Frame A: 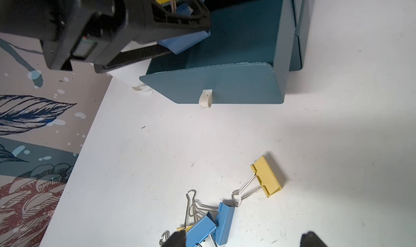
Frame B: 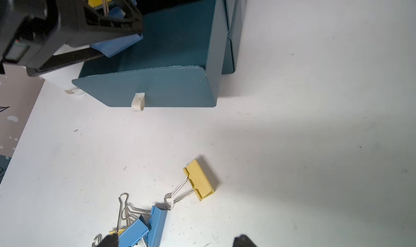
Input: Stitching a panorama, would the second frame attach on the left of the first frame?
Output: No
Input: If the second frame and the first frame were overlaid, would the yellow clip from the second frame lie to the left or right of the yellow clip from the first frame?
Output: Left
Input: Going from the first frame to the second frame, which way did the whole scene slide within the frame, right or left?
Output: Left
